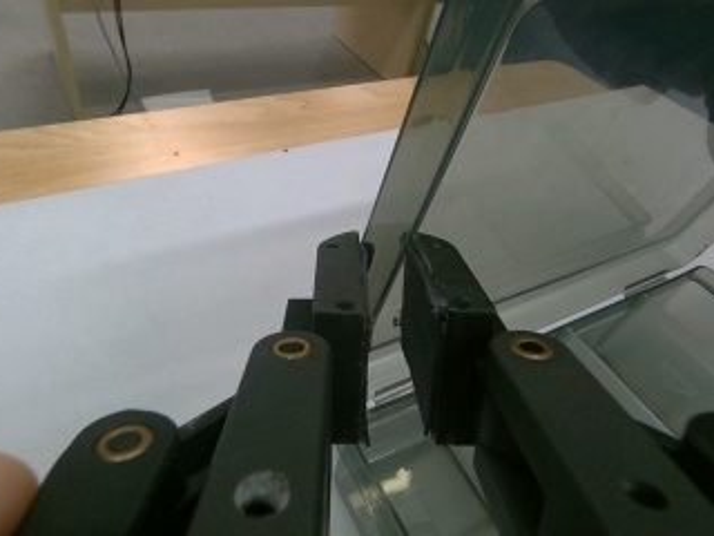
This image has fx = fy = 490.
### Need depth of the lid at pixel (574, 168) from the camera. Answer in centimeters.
16.8

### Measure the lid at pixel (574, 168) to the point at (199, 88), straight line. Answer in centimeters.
169.8

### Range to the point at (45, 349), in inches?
7.2

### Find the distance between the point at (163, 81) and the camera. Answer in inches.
64.1

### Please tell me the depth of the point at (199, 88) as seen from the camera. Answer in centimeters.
163.8

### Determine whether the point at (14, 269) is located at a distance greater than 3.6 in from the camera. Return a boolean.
true

